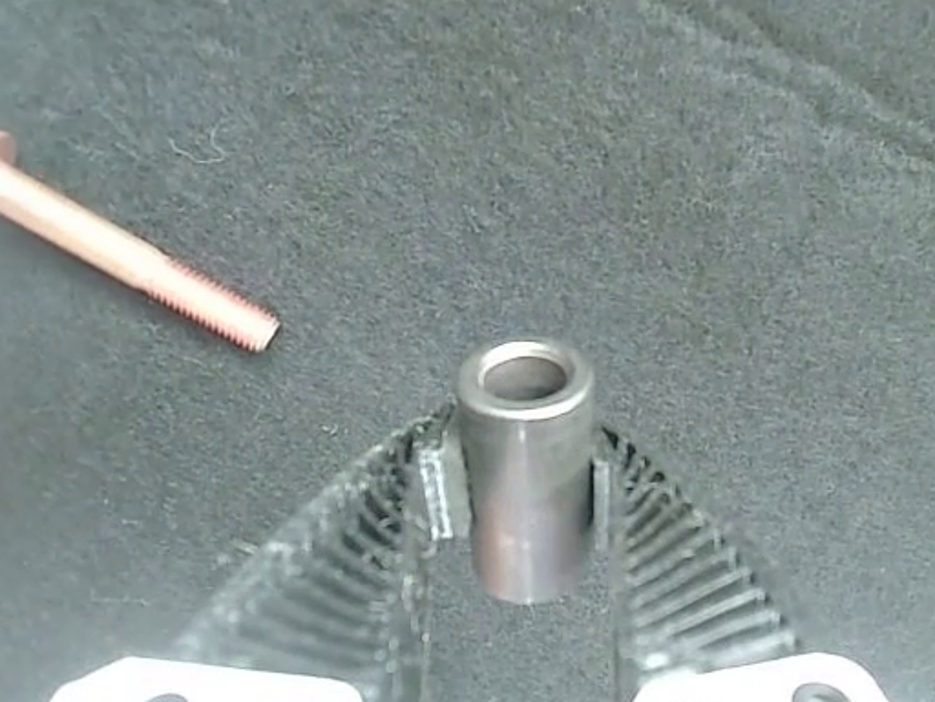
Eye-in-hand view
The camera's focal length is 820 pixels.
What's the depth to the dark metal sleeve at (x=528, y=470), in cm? 11.6 centimeters
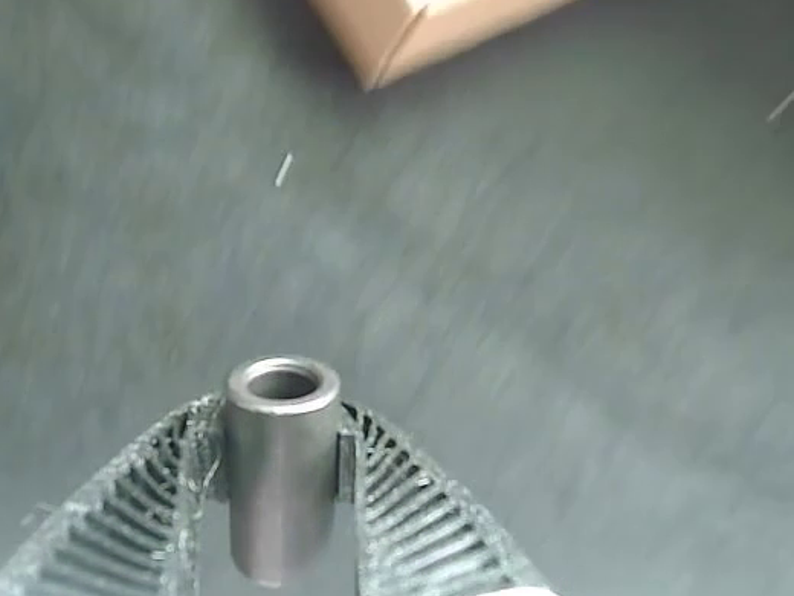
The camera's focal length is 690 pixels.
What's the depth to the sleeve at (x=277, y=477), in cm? 11.7 centimeters
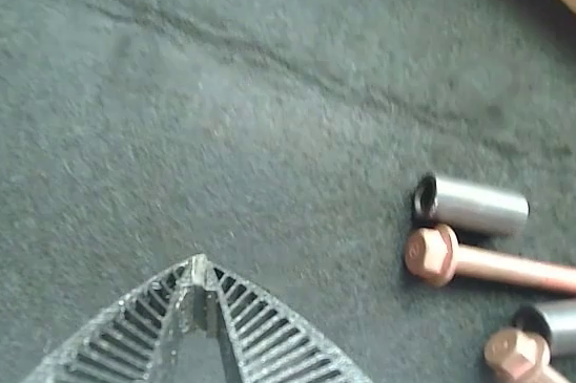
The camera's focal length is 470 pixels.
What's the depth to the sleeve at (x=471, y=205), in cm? 17.7 centimeters
